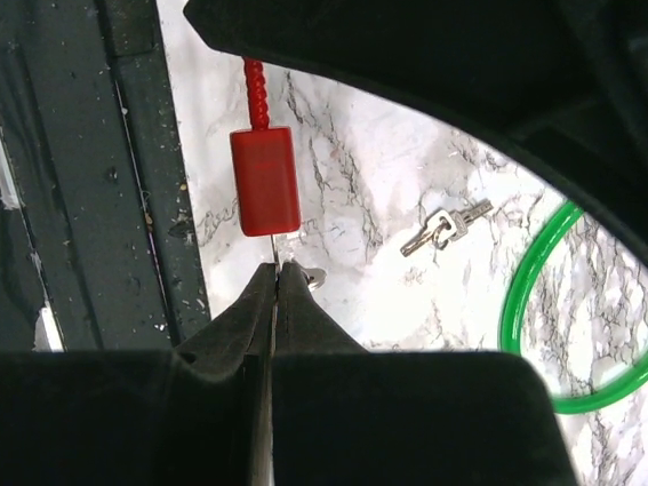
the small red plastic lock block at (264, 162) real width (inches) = 0.7
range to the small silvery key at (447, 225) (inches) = 12.1
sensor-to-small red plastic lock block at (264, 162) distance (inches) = 5.0
